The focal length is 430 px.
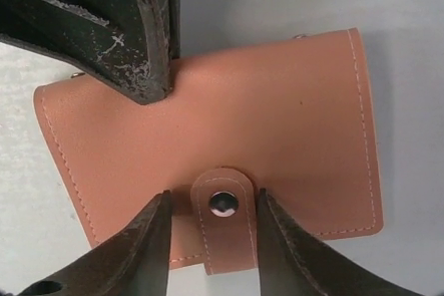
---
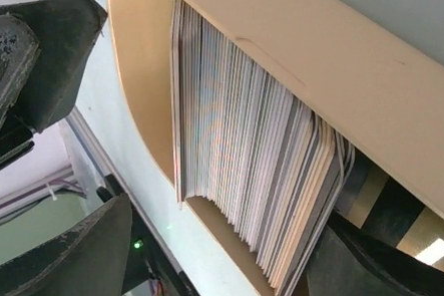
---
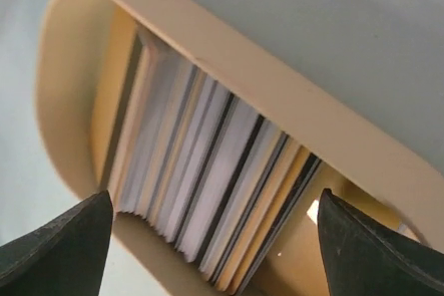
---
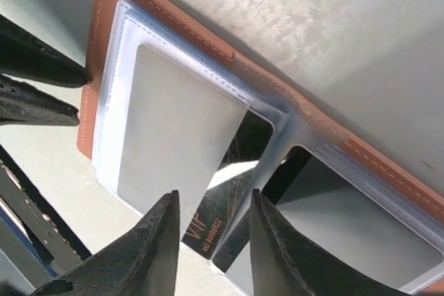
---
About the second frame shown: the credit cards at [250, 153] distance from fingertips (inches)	1
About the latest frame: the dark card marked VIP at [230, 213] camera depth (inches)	7
